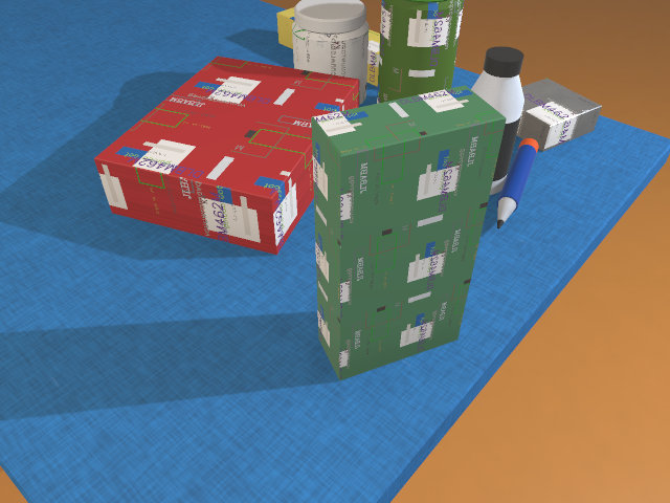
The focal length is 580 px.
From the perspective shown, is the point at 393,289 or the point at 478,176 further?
the point at 393,289

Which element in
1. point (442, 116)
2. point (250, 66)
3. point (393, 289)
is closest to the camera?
point (442, 116)

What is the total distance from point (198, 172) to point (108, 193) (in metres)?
0.095

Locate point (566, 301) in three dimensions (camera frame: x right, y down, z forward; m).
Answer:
(0.630, 0.135, 1.577)

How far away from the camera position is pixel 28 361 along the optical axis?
39.6 centimetres

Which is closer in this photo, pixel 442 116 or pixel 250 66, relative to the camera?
pixel 442 116

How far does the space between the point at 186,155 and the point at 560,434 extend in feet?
3.694

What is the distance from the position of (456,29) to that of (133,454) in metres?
0.459

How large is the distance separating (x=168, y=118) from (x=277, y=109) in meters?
0.099

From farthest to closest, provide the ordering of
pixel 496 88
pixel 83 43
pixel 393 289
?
pixel 83 43
pixel 496 88
pixel 393 289

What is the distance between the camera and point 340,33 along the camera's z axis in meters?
0.582

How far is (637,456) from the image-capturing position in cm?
124.5

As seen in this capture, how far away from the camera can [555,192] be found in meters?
0.536

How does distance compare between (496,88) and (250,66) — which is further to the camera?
(250,66)

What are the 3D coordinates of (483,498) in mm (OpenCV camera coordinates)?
(301, 500, 1178)

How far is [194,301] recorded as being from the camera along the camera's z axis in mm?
437

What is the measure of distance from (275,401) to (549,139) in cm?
38.6

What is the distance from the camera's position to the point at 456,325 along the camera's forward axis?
39.5 centimetres

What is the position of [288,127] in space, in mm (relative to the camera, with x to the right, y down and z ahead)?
(-41, -109, 510)

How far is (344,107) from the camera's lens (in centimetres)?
55.5

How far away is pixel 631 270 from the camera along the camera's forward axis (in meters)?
1.663

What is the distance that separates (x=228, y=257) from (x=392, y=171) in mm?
225

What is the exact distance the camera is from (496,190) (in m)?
0.533
